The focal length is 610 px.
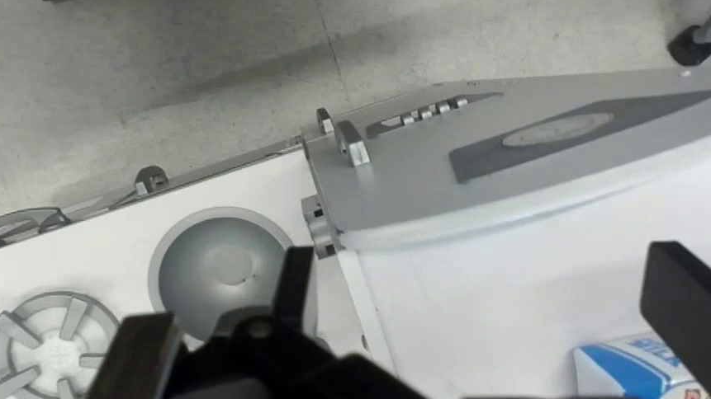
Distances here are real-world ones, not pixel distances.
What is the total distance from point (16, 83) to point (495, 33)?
2.756ft

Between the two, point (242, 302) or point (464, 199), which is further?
point (242, 302)

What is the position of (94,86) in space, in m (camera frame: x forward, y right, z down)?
(1.056, -0.447, -0.195)

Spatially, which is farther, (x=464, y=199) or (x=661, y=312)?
(x=464, y=199)

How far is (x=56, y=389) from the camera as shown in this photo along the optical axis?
0.660m

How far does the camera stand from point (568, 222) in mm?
257

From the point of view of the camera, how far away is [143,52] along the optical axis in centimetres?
105.5

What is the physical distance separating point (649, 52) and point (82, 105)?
1041 mm

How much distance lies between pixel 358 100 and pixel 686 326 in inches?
39.08

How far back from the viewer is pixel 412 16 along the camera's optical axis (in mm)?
1089

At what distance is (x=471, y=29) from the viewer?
1103 mm

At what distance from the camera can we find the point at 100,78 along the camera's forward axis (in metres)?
1.055

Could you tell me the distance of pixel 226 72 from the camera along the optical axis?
3.528 feet

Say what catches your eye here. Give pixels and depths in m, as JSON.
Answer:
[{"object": "tall white toy-kitchen tower", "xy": [506, 329], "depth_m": 0.270}]

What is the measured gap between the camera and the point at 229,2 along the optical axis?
105.6 cm

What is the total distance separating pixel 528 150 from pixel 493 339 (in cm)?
9.3

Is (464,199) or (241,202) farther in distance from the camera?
(241,202)

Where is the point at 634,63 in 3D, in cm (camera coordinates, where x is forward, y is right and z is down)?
(114.3, 53.3, -26.0)
